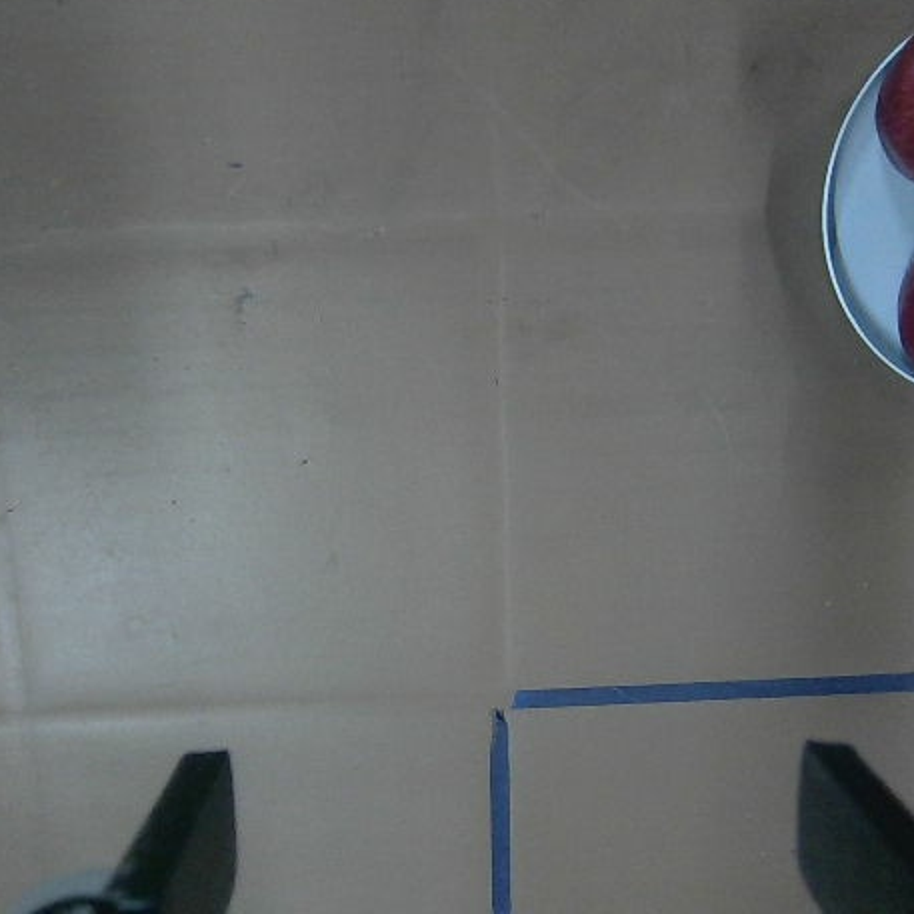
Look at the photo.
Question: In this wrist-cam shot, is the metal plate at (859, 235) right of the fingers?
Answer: yes

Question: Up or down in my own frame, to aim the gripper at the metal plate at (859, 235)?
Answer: up

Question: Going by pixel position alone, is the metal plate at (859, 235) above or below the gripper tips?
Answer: above

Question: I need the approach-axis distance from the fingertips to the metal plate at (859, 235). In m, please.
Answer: 0.281 meters

